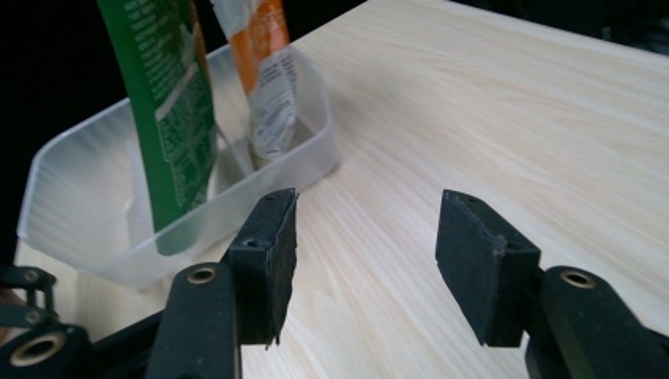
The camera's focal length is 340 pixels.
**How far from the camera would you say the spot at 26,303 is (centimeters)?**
18 cm

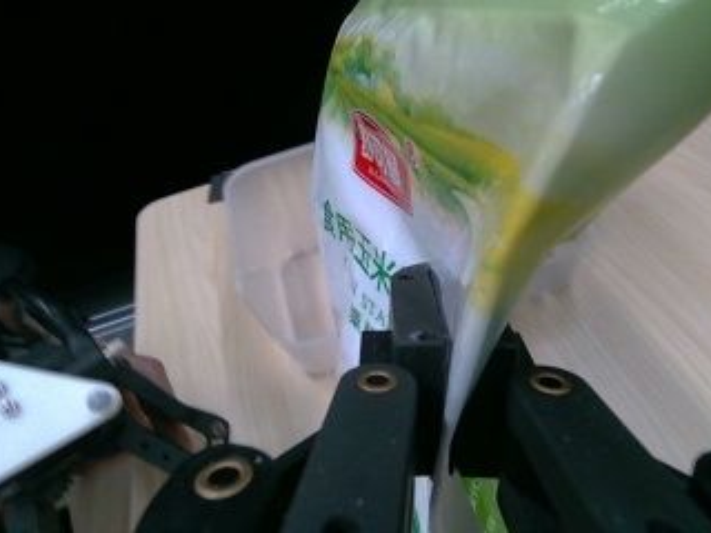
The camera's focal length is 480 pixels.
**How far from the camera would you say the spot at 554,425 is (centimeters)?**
6 cm

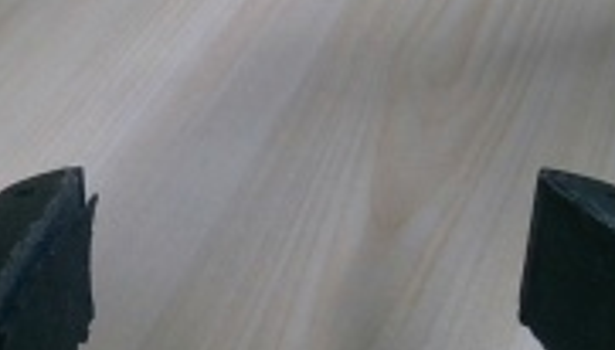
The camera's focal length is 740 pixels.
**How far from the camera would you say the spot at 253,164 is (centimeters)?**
19 cm

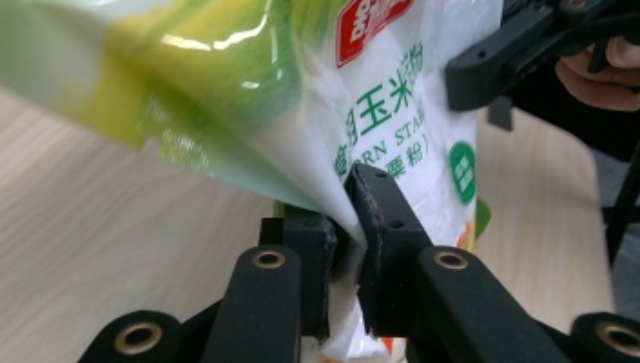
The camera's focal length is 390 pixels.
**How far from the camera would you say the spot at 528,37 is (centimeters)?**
14 cm

